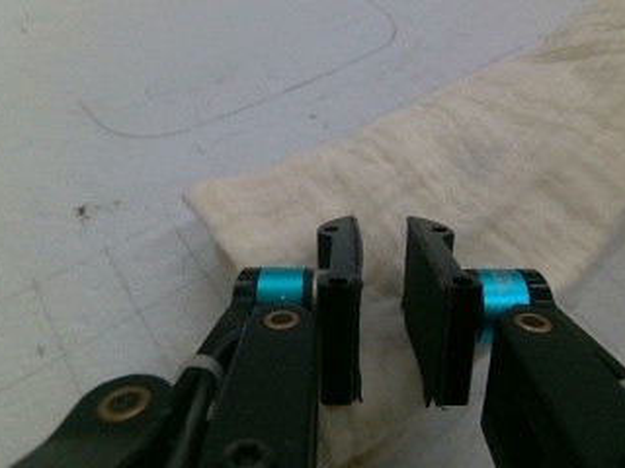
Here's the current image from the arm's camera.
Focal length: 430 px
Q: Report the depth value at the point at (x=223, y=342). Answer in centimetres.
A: 7.1 centimetres.
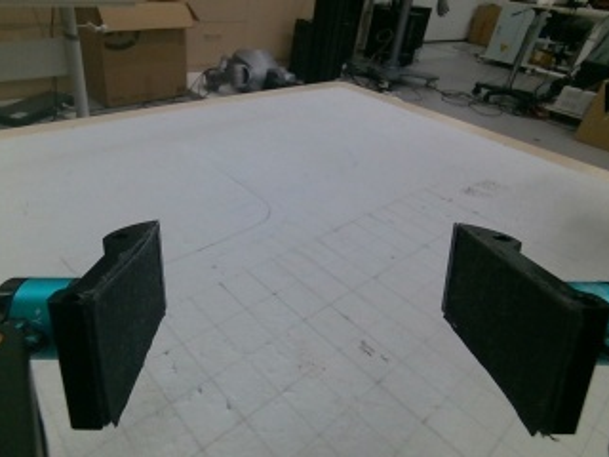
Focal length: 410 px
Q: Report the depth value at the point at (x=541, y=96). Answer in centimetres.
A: 323.7 centimetres.
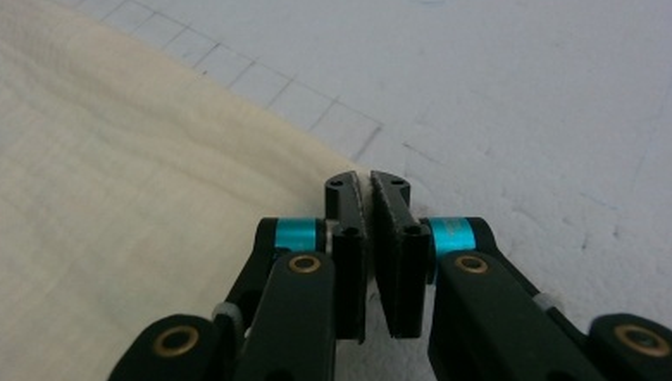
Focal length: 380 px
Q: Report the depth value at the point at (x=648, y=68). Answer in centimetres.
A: 13.6 centimetres.
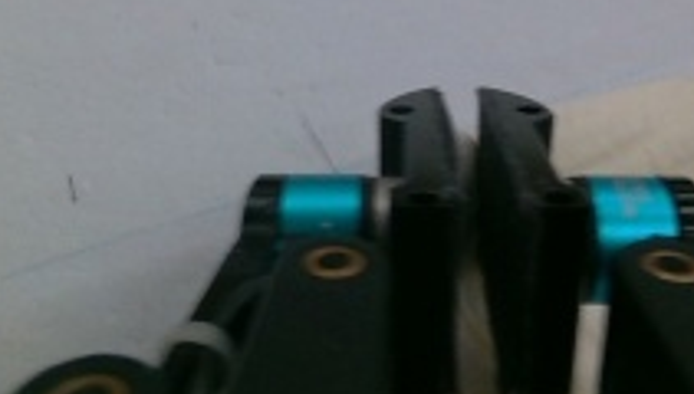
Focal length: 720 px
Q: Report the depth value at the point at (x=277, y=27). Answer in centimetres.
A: 15.3 centimetres.
